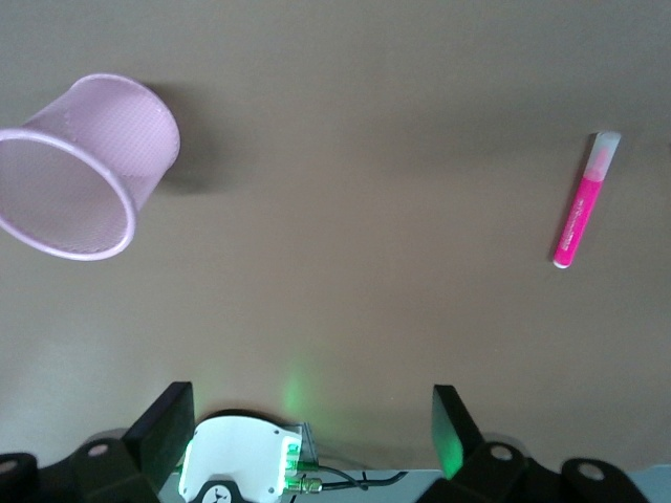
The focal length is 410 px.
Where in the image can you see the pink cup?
(85, 169)

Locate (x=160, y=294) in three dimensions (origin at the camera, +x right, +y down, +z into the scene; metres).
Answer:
(-0.189, 0.041, 0.430)

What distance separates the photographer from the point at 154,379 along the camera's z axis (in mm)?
545

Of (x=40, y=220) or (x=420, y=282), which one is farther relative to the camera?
(x=420, y=282)

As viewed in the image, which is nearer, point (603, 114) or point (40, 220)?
point (40, 220)

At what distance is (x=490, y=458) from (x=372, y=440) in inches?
24.16

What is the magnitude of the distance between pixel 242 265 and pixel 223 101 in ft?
0.534

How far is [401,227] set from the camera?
1.194 feet

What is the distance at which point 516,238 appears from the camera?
0.371 meters

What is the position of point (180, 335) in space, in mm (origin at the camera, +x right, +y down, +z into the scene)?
(-185, 94, 477)

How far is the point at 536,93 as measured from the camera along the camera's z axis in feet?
0.927

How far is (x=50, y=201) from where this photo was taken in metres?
0.277

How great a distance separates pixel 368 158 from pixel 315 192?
5.3cm

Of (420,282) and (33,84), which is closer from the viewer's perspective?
(33,84)

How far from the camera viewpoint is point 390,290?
42.0 cm

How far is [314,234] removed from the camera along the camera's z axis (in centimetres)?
37.1

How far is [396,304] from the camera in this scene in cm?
43.4

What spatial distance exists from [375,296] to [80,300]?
1.049 ft

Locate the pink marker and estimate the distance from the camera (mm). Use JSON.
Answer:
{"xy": [585, 198], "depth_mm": 328}
